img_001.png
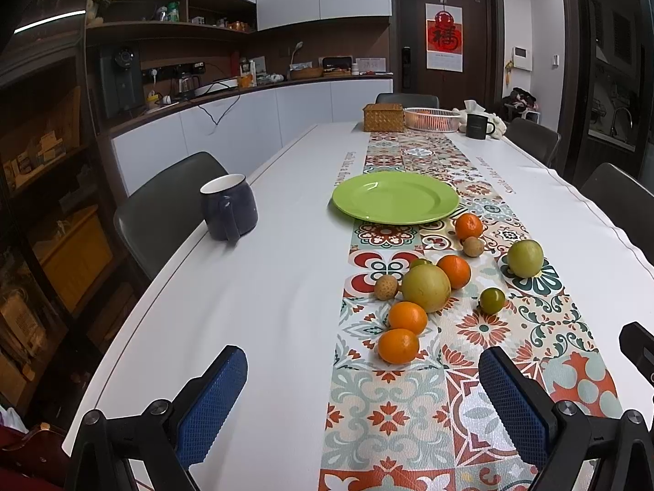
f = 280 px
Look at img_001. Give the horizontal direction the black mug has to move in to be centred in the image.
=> Right
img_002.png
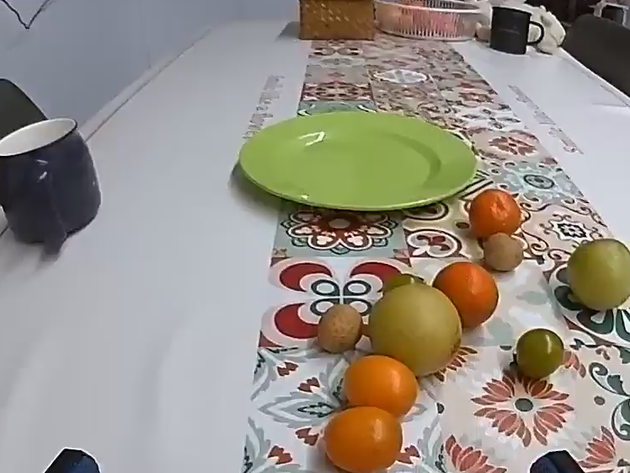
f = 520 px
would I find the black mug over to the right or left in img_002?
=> Left
